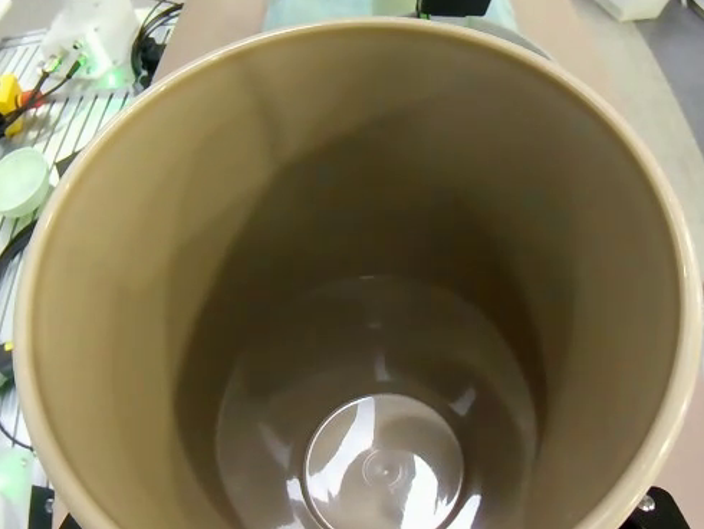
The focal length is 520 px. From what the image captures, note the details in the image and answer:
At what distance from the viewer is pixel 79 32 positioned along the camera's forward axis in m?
0.719

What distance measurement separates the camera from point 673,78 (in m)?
1.994

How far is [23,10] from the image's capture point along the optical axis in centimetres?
216.2

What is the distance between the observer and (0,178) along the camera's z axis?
64.0cm

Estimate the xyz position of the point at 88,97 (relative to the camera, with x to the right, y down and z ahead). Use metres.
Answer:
(-0.451, -0.285, 0.781)

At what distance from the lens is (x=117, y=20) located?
0.743 m

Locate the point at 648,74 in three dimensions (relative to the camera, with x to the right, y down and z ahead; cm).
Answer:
(133.7, -86.8, 198.9)

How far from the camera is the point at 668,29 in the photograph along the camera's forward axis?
220.1 cm

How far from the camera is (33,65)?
824 millimetres

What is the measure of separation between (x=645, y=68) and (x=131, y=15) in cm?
216.9

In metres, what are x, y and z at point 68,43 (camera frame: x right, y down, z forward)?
(-0.480, -0.370, 0.735)

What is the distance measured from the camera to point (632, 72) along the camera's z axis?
197.9cm

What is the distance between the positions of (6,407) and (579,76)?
0.846 metres

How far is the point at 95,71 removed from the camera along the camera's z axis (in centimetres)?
77.7

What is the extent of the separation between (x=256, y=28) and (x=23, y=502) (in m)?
0.659
